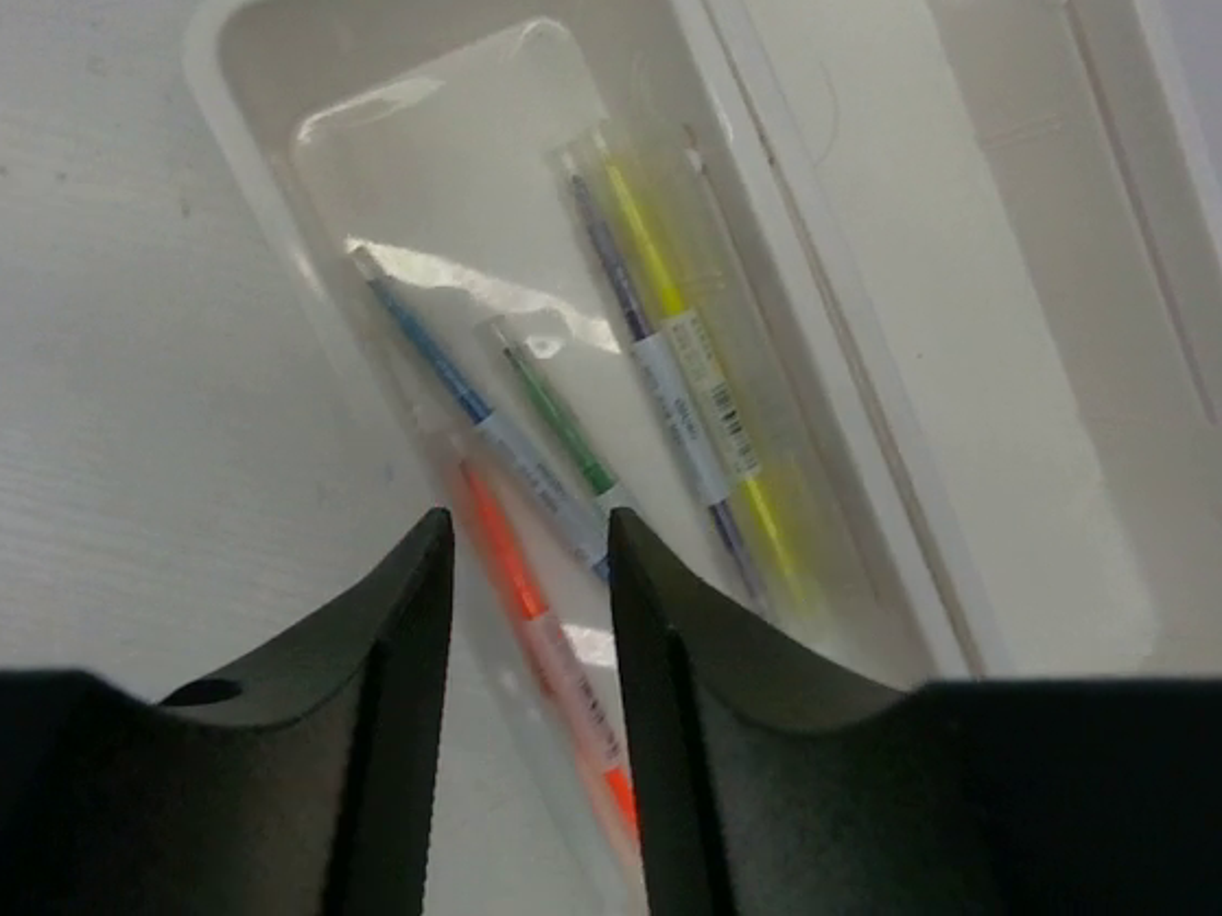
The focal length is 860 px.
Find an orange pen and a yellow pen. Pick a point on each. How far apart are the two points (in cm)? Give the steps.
Orange pen: at (538, 628), depth ≈ 23.0 cm
Yellow pen: at (685, 326), depth ≈ 22.6 cm
Gap in the image plane ≈ 8.9 cm
Depth gap = 23.0 − 22.6 = 0.4 cm
Total distance = √(gap in the image plane² + depth gap²) = √(8.9² + 0.4²) = 8.9 cm
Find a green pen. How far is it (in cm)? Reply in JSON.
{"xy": [558, 416], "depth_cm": 22.8}
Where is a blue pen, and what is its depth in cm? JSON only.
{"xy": [506, 438], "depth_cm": 22.1}
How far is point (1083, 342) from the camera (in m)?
0.24
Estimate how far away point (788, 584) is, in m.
0.24
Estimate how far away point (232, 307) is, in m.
0.22
